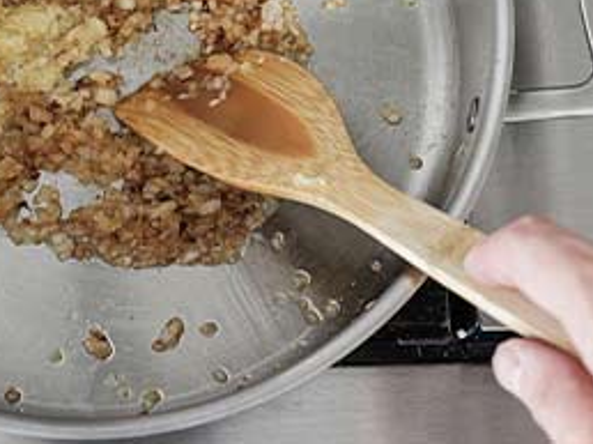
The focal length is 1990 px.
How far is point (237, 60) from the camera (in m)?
0.818
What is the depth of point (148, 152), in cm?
80.9
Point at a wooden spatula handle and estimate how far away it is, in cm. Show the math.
Position in the image: (435, 249)
Endpoints: (332, 180), (575, 350)
Span in the image = sqrt((575 - 332)^2 + (350 - 180)^2) = 297 px
Physical span: about 10.7 cm
Depth = focal length * physical span / span in the image = 1990 * 10.7 / 297 = 71.7 cm
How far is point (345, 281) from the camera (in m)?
0.799
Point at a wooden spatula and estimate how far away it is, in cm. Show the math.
Position in the image: (313, 166)
Endpoints: (171, 79), (571, 341)
Span in the image = sqrt((571 - 171)^2 + (341 - 79)^2) = 478 px
Physical span: about 18.8 cm
Depth = focal length * physical span / span in the image = 1990 * 18.8 / 478 = 78.3 cm
